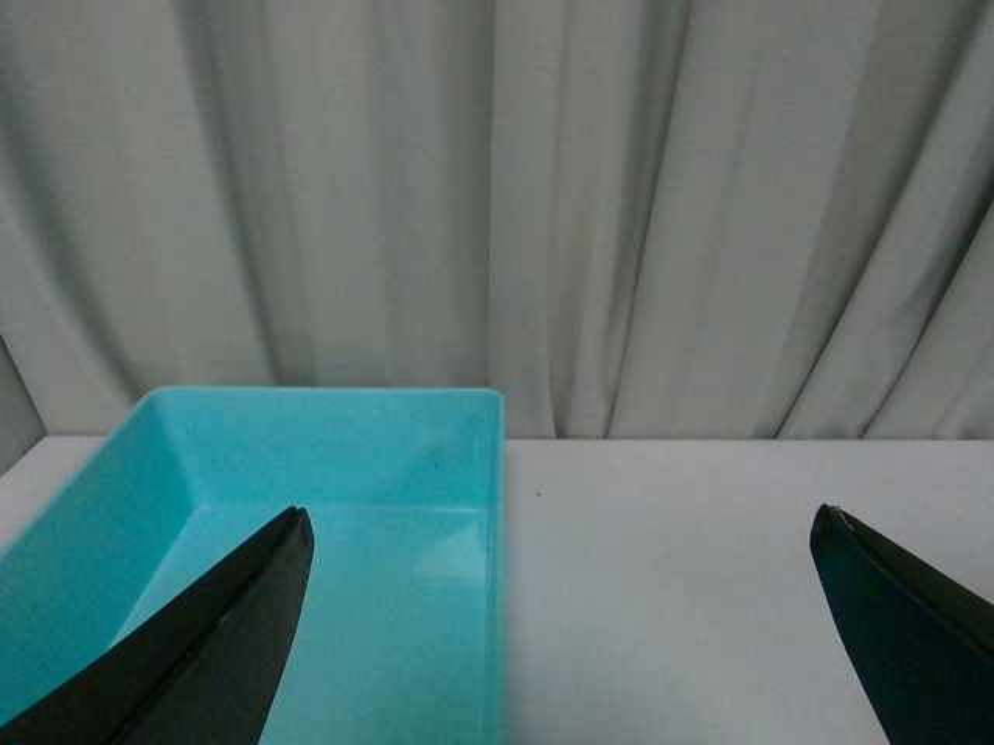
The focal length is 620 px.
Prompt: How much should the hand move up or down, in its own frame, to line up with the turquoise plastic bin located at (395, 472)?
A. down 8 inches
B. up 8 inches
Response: A. down 8 inches

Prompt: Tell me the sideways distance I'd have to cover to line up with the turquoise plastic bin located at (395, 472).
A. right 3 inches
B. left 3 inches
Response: B. left 3 inches

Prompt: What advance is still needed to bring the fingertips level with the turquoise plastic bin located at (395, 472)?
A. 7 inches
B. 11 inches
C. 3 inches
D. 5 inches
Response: B. 11 inches

